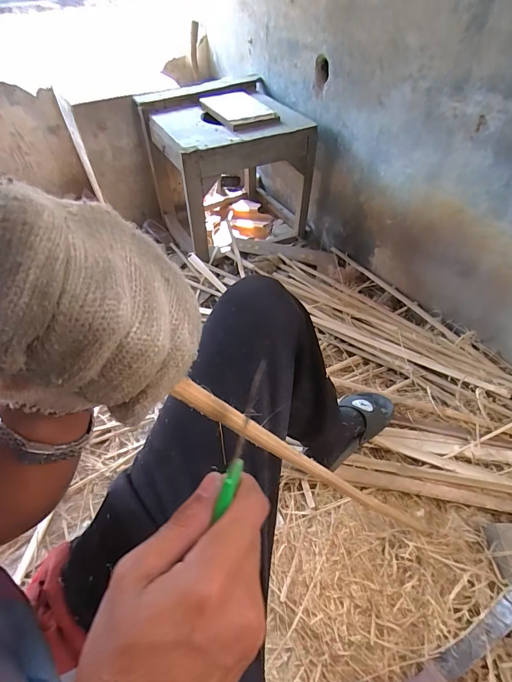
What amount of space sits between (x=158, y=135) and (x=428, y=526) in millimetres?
1245

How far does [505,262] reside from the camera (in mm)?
789

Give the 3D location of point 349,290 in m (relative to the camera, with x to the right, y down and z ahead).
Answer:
(0.293, -0.159, 1.107)

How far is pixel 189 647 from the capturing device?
5.96 inches

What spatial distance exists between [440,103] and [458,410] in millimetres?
677

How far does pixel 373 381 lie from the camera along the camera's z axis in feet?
2.956

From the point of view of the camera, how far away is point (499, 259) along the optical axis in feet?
2.616

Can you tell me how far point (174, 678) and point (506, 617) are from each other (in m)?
0.637

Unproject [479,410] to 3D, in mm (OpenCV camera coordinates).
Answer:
(504, 157, 794)

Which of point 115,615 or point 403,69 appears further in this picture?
point 403,69

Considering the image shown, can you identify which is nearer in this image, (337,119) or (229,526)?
(229,526)

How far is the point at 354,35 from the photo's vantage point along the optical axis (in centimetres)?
88.7

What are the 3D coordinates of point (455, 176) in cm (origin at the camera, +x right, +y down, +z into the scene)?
(44.8, -37.1, 79.3)

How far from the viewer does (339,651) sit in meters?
0.552

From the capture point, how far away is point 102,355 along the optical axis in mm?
119

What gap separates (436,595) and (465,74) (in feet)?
3.153

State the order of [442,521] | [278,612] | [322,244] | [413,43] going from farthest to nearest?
1. [322,244]
2. [413,43]
3. [442,521]
4. [278,612]

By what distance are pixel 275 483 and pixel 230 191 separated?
1469mm

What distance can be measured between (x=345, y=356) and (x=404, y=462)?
0.314 meters

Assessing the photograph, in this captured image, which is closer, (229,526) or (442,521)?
(229,526)

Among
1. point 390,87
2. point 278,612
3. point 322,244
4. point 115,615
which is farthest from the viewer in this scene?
point 322,244

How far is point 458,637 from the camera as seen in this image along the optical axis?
1.731 ft

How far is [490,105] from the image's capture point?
2.263 feet
